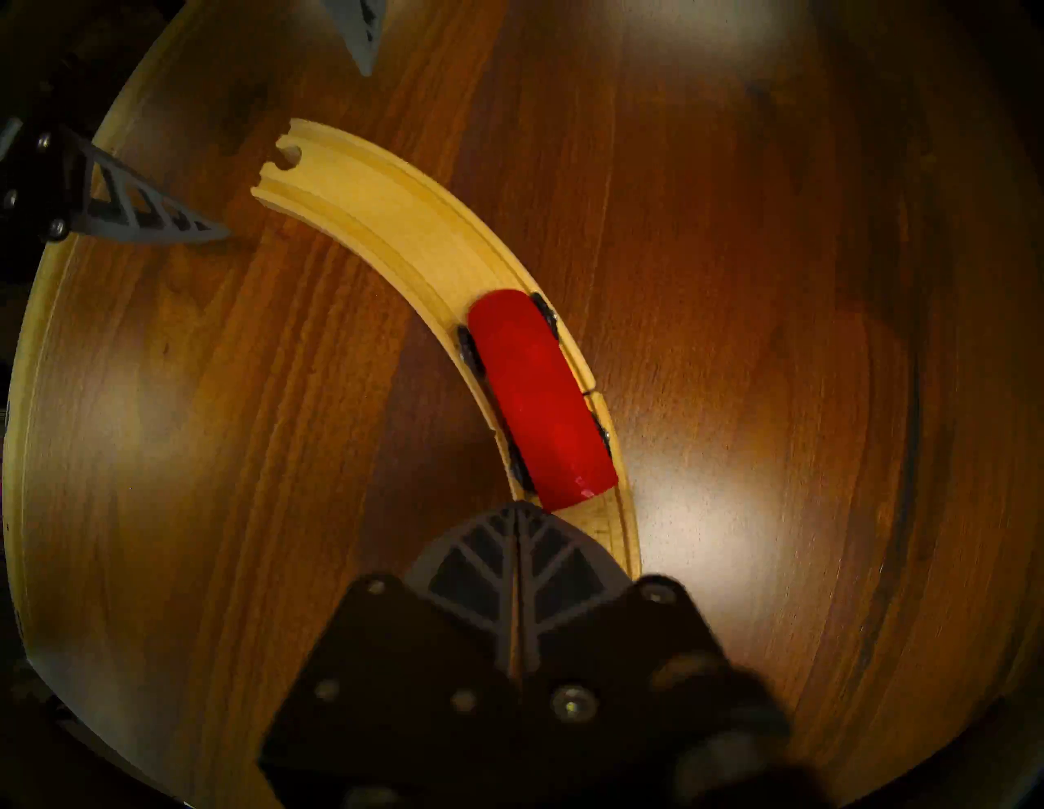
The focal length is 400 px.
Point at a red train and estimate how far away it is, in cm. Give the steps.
Location: (537, 396)
Edges: (497, 290), (578, 502)
Span in pixels = √((578 - 497)² + (502 - 290)²) = 227 px
Real span ≈ 7.1 cm
Distance from the camera = focal length × real span / span in pixels = 400 × 7.1 / 227 = 12.5 cm
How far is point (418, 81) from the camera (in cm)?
16.0
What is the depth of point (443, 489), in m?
0.147
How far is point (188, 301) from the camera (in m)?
0.156
